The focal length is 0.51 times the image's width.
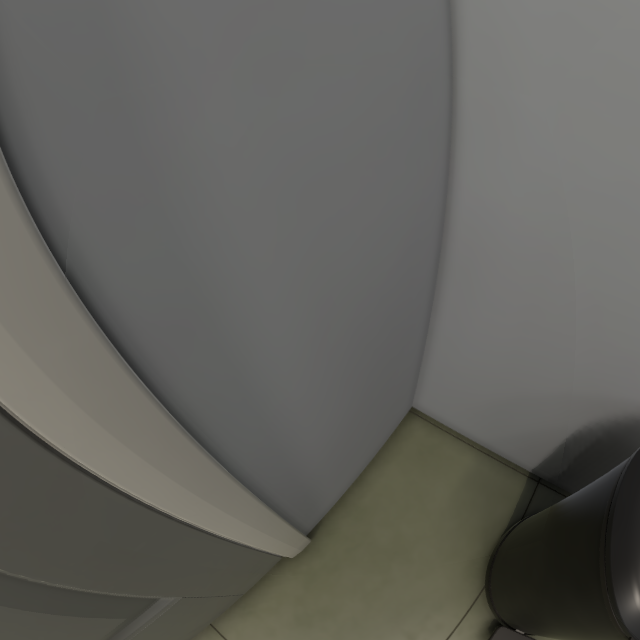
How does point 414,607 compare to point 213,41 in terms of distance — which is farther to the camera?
point 414,607

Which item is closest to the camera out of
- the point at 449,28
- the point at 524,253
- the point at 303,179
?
the point at 303,179

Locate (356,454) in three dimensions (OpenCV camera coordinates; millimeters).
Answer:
(58, 215, 489)

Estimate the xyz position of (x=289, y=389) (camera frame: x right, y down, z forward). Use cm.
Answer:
(-2.3, 5.3, 24.4)

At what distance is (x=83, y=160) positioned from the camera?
0.263 feet

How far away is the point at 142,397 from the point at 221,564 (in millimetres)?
308

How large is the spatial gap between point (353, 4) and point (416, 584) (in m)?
0.716

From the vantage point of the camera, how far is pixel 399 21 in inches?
6.14

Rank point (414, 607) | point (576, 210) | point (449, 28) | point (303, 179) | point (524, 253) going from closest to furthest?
point (303, 179)
point (449, 28)
point (576, 210)
point (524, 253)
point (414, 607)

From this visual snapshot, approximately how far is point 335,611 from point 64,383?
22.67 inches

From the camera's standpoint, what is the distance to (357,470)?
550mm

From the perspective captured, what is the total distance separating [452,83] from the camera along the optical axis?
0.247 meters

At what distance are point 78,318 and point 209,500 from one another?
165mm

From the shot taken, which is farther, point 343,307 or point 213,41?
point 343,307

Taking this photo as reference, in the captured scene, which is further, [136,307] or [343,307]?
[343,307]

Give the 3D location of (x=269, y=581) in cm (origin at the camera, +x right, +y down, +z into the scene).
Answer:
(-9.0, 46.6, 44.6)

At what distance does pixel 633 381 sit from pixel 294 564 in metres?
0.604

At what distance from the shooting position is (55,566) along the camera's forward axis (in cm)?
11.6

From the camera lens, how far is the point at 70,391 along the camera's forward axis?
95 millimetres

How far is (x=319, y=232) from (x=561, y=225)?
26.1 cm

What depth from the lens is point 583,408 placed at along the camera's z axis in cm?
35.6

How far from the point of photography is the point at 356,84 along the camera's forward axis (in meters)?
0.160

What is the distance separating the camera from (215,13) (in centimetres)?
8.3
